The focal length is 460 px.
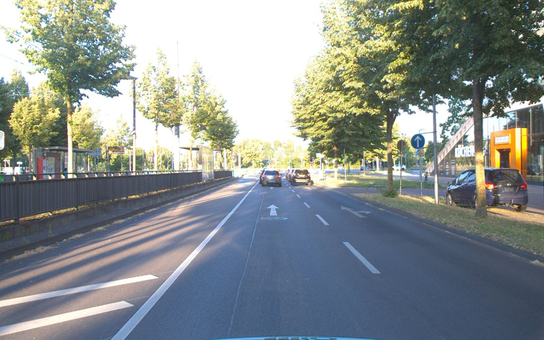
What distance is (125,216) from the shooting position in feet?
45.5

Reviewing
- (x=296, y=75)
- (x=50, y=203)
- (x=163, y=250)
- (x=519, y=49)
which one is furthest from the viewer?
(x=296, y=75)

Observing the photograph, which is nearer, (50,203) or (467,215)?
(50,203)

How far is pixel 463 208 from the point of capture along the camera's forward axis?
16.9 m

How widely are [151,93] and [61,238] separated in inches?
577

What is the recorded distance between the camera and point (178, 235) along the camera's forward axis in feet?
34.9

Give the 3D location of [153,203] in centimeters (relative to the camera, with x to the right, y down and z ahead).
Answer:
(-488, 135, 1819)

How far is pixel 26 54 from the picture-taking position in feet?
39.1

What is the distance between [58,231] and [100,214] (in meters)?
3.19

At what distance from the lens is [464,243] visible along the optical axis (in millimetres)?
9706

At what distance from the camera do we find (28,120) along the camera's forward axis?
105 ft

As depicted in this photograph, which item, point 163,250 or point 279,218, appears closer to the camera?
point 163,250

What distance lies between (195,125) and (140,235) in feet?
73.6

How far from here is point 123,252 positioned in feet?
27.7

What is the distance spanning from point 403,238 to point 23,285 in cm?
756

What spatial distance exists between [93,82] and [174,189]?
11.8 m

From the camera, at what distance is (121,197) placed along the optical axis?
15.7m

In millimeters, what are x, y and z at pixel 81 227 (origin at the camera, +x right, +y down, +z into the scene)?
(-4651, 1361, 10923)

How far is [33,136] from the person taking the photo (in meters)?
33.2

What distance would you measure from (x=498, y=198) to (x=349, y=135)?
87.2 ft

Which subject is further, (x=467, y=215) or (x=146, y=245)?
(x=467, y=215)

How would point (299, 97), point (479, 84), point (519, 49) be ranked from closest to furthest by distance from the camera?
1. point (519, 49)
2. point (479, 84)
3. point (299, 97)

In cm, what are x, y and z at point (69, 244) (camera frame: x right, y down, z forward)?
(-420, 149, 930)
